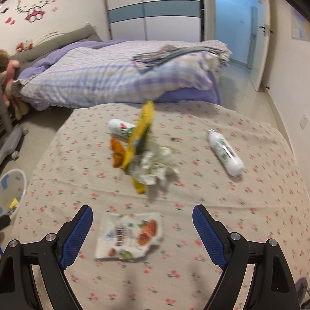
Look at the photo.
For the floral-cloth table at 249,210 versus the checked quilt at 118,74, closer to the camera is the floral-cloth table.
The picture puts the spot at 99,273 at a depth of 15.6 cm.
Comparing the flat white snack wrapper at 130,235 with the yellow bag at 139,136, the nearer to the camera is the flat white snack wrapper.
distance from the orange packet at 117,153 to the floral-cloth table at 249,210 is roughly 28.9 cm
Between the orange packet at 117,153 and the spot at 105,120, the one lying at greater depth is the spot at 105,120.
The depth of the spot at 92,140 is 34.6 cm.
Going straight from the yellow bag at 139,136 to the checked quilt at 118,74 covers 36.8 cm.
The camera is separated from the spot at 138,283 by 15.0 cm.
